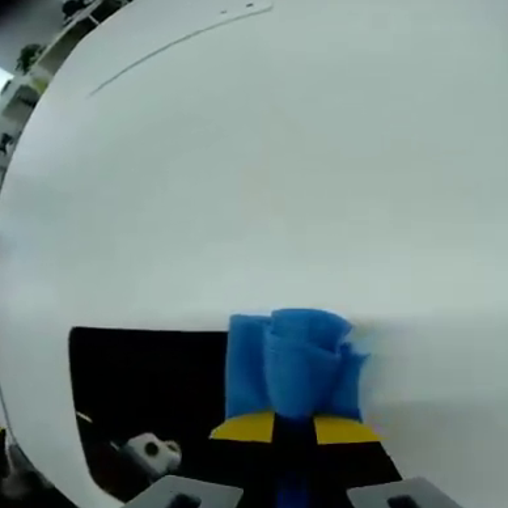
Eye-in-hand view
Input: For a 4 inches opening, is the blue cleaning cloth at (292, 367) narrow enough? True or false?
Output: True
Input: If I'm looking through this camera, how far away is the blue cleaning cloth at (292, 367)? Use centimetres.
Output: Measured from the camera, the blue cleaning cloth at (292, 367) is 10.0 centimetres away.
